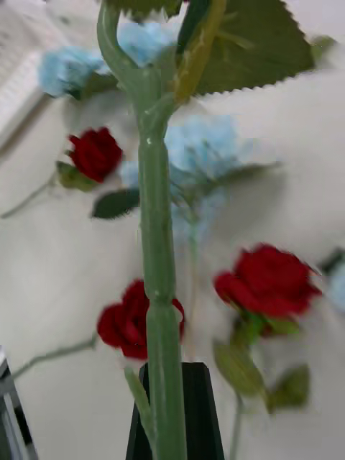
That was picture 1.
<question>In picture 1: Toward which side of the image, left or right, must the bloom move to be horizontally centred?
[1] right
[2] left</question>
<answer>[1]</answer>
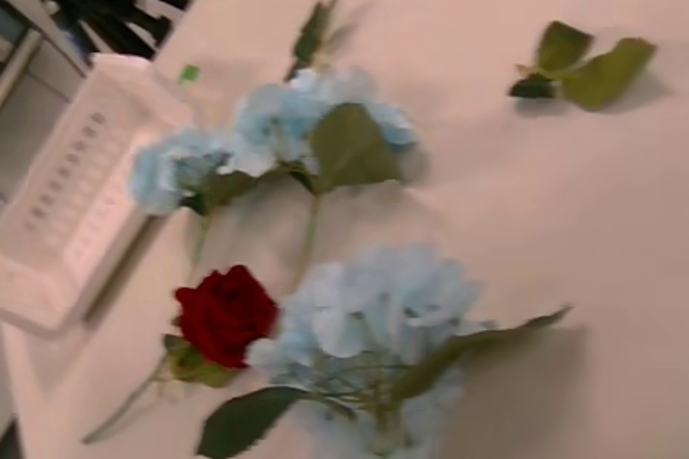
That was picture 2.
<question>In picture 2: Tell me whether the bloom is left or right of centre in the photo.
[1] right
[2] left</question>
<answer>[2]</answer>
